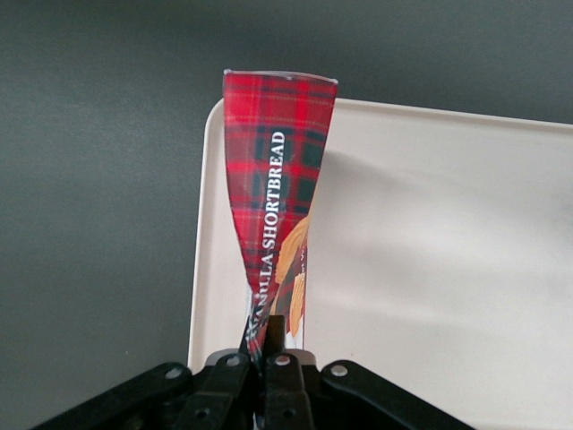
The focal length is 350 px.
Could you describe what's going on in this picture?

A black gripper at the bottom of the view is holding a red plaid package labelled as vanilla shortbread, with pictures of the biscuits on it. Behind it is an off-white tray with rounded corners, resting on a plain dark grey-green surface.

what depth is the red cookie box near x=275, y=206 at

125 mm

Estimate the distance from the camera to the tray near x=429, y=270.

286 mm

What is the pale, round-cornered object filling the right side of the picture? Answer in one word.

Tray

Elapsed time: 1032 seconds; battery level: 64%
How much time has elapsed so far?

1032 seconds

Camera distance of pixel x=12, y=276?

281 mm

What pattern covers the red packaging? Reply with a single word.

Plaid

